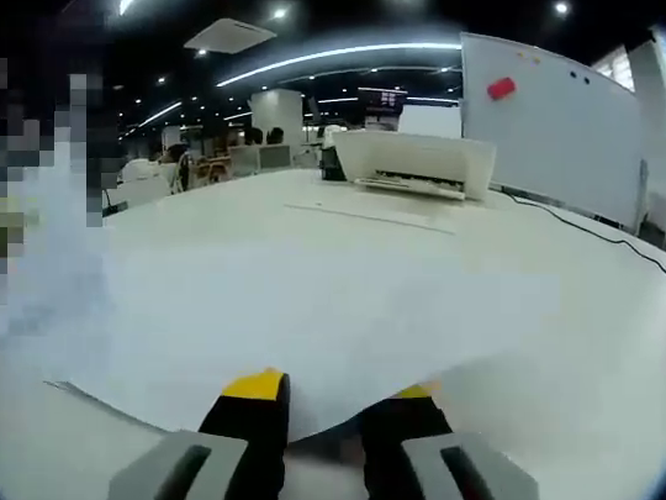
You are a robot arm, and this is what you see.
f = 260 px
### Tell me how far into the scene the spot at pixel 413,185 sits, measured from the camera. Report lengths in cm. Return JSON.
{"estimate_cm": 55.7}

### Which object has the greater depth, the spot at pixel 439,288 or the spot at pixel 255,346? Return JSON.
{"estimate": "spot at pixel 439,288"}

### How far away does the spot at pixel 311,267 sit from the point where this was shot? Report lengths in cm. Return JSON.
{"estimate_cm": 24.5}

### So how far away from us is the spot at pixel 353,75 in this picture? Report lengths in cm. Return JSON.
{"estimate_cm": 445.4}

### Tell me how much more distant the spot at pixel 427,58 is than the spot at pixel 450,293. Report lengths in cm. Return JSON.
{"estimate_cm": 315.3}

### How far is the spot at pixel 255,346 to the spot at pixel 427,58? Report lengths in cm. Return JSON.
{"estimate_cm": 493.5}

